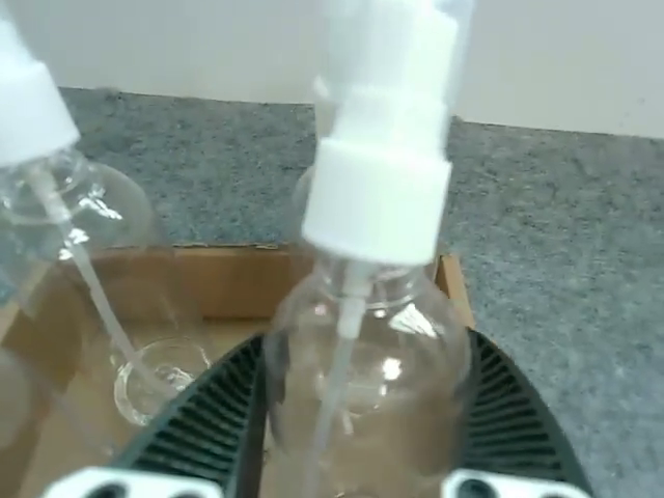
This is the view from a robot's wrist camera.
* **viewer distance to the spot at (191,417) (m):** 0.09
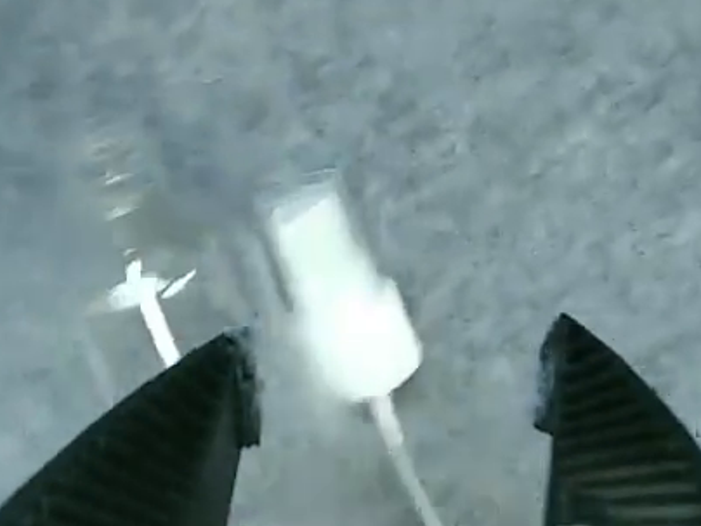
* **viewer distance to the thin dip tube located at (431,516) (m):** 0.19
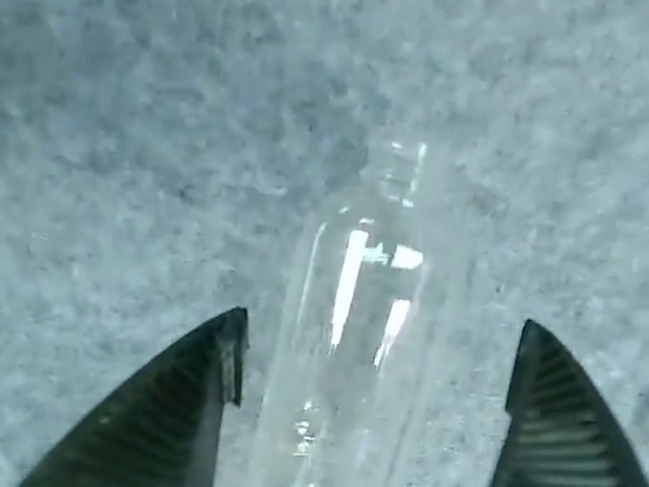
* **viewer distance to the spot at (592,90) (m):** 0.15
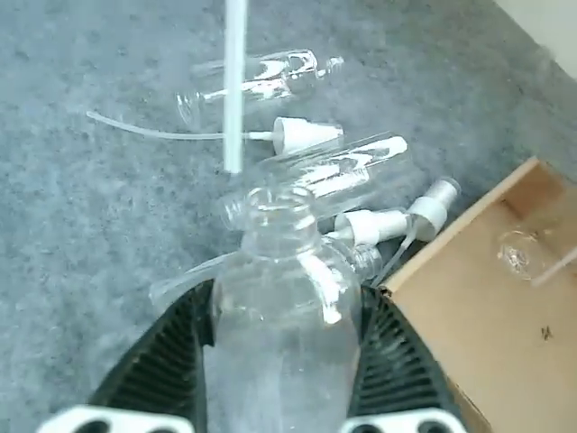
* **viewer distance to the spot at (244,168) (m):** 0.25
